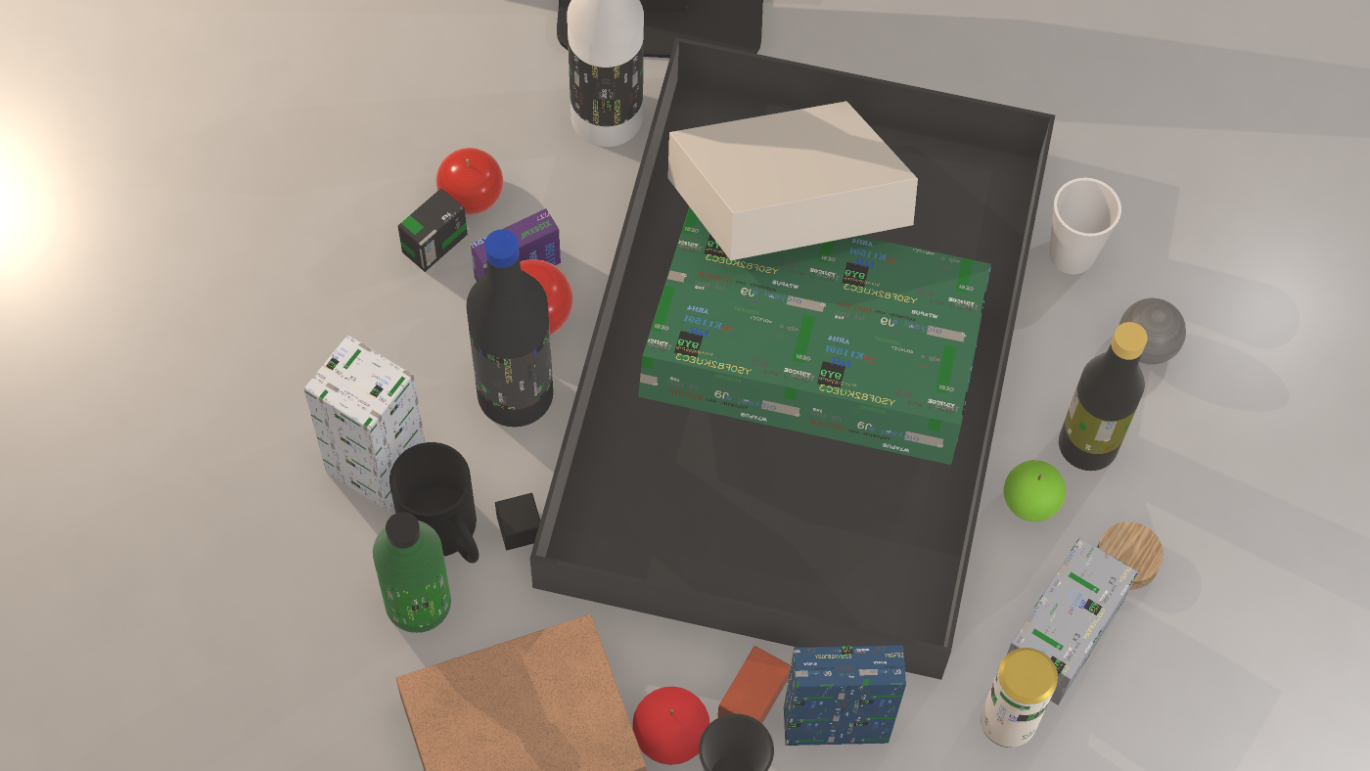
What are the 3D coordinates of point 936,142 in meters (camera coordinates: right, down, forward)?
(0.265, -0.256, 2.608)

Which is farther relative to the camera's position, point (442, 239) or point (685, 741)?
point (442, 239)

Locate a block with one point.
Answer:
[755, 686]

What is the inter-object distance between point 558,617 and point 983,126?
0.689 meters

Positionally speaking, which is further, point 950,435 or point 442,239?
point 442,239

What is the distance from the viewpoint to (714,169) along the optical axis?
8.034 ft

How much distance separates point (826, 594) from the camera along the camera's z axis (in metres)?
2.381

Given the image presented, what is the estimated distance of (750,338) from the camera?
238.4 centimetres

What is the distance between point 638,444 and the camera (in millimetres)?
2447

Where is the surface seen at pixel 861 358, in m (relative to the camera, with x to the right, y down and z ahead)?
(0.170, -0.026, 2.378)

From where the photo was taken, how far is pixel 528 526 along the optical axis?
2368mm

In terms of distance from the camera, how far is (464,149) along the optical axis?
8.308 ft

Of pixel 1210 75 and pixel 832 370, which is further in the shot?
pixel 1210 75

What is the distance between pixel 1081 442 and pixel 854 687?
1.277 ft

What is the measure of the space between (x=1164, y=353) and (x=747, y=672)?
1.755ft

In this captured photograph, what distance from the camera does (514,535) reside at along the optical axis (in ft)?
7.772

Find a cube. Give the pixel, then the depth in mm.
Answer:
[518,521], 2371 mm

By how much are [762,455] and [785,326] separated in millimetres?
136

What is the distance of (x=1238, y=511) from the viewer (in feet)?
7.978
